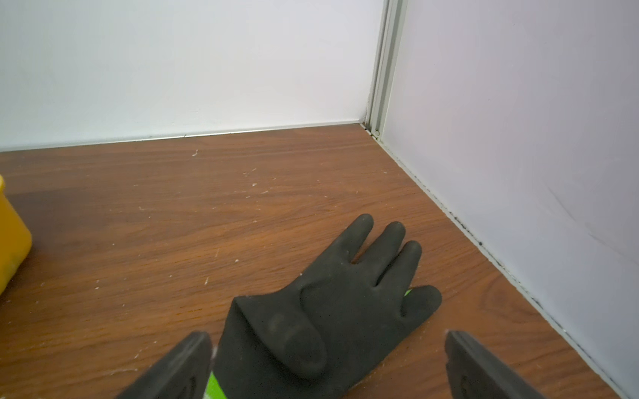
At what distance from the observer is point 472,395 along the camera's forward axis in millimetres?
78

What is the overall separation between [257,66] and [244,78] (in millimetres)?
30

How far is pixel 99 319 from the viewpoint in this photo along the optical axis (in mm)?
198

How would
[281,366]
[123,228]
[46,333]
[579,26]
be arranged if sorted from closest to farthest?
[281,366]
[46,333]
[579,26]
[123,228]

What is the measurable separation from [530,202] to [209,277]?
332mm

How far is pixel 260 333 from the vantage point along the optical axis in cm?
17.5

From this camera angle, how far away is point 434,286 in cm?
23.0

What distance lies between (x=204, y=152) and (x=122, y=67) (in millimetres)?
163

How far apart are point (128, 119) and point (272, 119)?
0.242 metres

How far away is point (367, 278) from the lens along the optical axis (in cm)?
21.4

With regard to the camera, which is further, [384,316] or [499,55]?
[499,55]

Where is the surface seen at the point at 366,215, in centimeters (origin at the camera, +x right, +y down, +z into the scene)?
(5.2, 1.7, 27.9)

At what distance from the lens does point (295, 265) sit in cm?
24.9

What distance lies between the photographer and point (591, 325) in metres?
0.217

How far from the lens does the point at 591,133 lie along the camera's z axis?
217mm

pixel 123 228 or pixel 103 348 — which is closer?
pixel 103 348

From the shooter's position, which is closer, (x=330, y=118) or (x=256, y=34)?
(x=256, y=34)

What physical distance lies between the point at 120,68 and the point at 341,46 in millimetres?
363

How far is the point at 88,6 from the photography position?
0.348 meters

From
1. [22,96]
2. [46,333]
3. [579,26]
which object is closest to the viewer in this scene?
[46,333]

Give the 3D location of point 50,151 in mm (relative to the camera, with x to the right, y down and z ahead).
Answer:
(-427, -71, 401)

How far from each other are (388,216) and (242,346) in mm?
212

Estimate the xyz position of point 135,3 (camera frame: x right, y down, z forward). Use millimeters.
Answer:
(-259, -257, 360)
